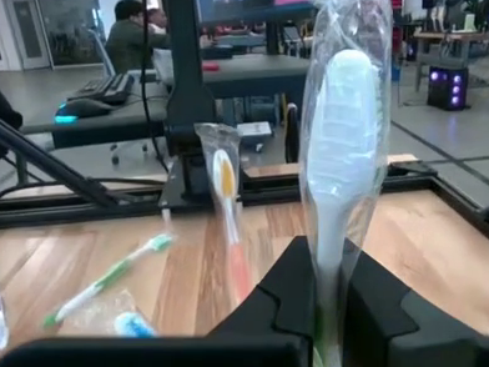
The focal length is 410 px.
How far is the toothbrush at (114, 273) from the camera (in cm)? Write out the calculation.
Actual span: about 17.8 cm
Endpoints: (44, 324), (170, 235)
Span in the image = sqrt((170 - 44)^2 + (324 - 235)^2) = 154 px
Distance = focal length * actual span / span in the image = 410 * 17.8 / 154 = 47.4 cm
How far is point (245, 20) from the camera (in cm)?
111.3
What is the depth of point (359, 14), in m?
0.08
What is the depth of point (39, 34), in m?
4.55
